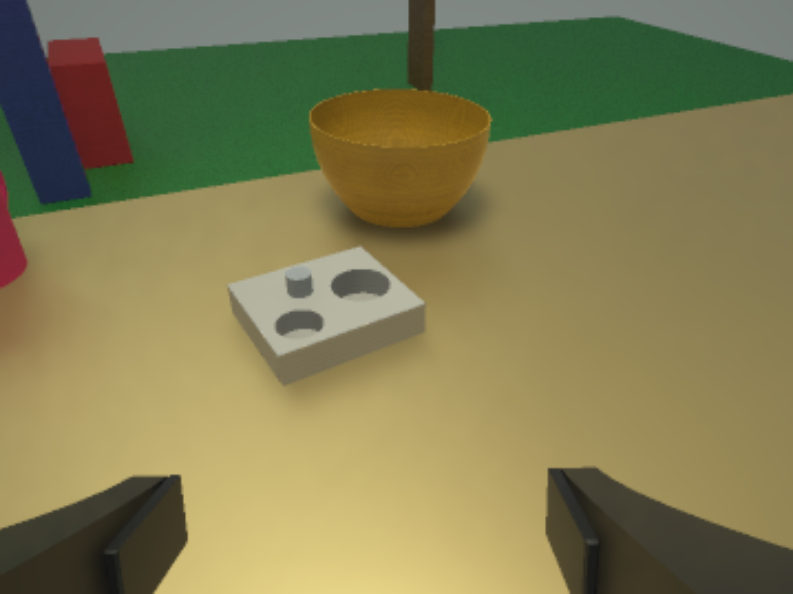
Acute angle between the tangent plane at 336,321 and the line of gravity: 89°
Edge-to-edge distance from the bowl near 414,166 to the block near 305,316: 2.5 inches
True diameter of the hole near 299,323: 1.3 inches
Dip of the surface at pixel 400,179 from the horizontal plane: 79°
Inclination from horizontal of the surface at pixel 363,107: 85°
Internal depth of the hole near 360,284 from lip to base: 0.9 inches
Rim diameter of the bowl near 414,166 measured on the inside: 6.6 inches
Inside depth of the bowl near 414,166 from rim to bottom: 3.5 inches
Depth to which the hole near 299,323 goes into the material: 0.7 inches
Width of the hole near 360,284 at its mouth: 1.8 inches
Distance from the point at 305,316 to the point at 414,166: 6.7 inches
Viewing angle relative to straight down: 56°
